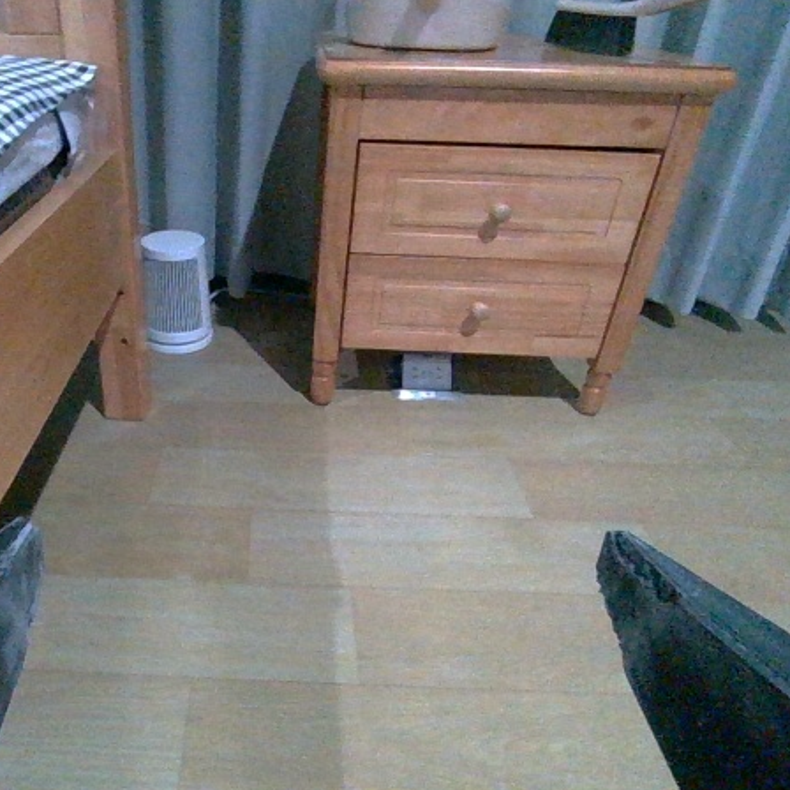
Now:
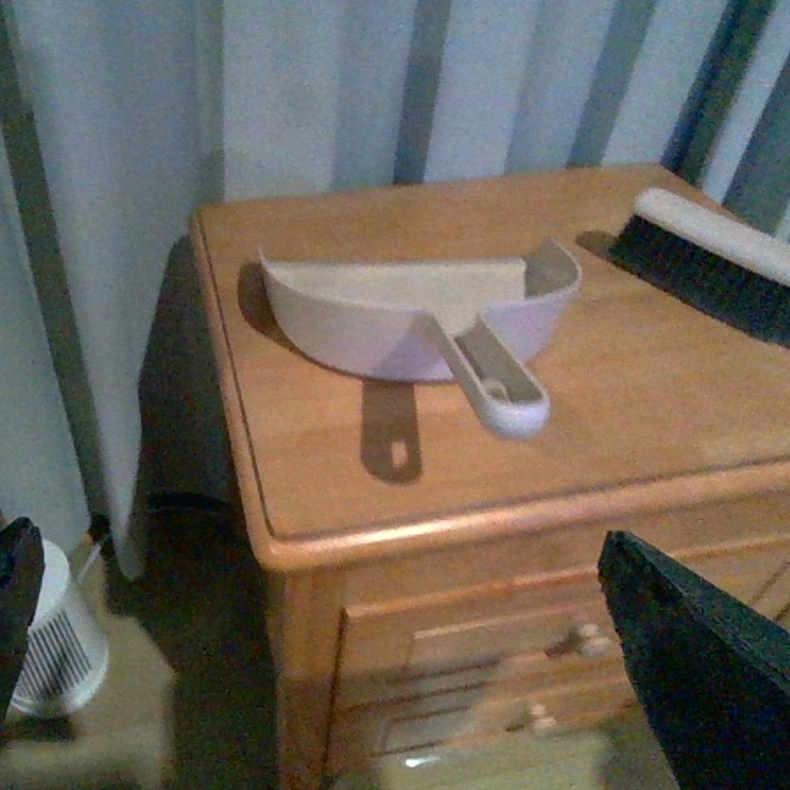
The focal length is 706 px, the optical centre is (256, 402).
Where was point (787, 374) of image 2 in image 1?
out of view
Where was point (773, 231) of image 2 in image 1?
out of view
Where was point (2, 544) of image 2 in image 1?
on the gripper
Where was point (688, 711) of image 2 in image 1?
on the gripper
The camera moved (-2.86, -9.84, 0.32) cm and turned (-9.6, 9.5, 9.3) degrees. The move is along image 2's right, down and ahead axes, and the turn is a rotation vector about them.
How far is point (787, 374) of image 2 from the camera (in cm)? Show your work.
Match in image 1: out of view, so can't triangulate
Depth by eye ≈ 47.8 cm
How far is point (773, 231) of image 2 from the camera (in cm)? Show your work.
Match in image 1: out of view, so can't triangulate
Depth by eye ≈ 70.5 cm
